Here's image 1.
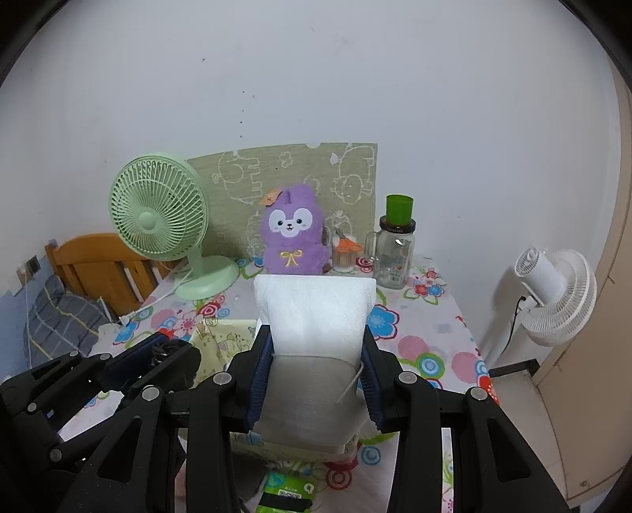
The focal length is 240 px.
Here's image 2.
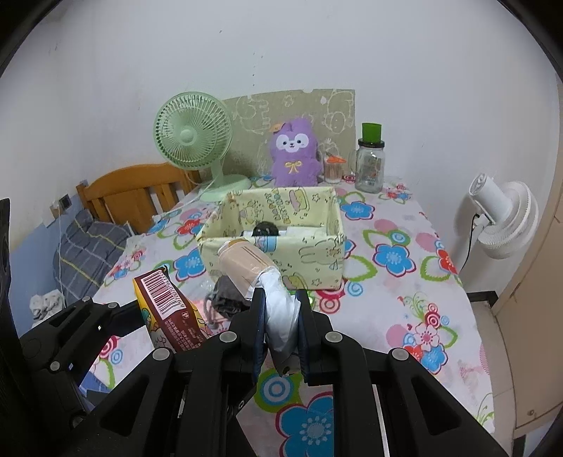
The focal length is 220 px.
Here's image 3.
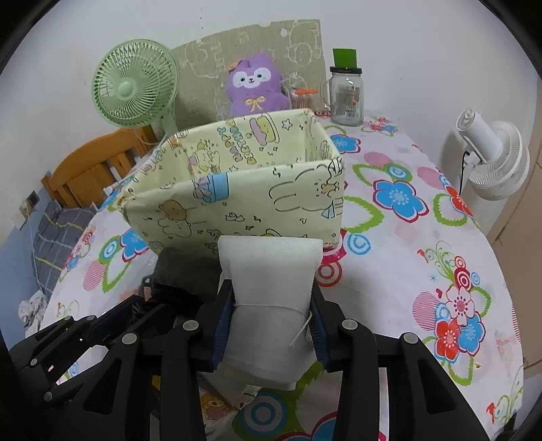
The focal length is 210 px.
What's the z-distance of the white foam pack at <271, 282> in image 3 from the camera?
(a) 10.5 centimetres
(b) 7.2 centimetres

a

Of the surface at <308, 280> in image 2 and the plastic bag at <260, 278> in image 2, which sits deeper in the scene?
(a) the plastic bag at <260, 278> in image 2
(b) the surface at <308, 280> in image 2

b

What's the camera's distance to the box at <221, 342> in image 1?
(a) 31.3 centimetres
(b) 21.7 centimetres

a

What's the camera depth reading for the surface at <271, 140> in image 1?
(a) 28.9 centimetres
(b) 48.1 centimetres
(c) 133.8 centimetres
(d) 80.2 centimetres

b

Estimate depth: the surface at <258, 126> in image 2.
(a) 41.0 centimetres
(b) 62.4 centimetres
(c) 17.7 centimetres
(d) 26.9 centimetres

b

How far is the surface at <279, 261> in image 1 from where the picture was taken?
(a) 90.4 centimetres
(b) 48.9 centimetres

b

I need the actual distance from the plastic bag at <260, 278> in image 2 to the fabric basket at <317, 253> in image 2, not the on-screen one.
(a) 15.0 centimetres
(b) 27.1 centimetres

a

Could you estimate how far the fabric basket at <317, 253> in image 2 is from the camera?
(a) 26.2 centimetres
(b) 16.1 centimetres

a

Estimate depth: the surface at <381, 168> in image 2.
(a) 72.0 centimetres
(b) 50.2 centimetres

b

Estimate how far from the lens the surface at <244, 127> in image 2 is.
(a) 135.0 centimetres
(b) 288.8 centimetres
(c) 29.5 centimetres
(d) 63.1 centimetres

d

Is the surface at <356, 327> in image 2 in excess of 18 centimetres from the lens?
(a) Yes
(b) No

a

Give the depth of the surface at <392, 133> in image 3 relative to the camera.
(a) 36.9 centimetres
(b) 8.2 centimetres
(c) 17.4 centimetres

a

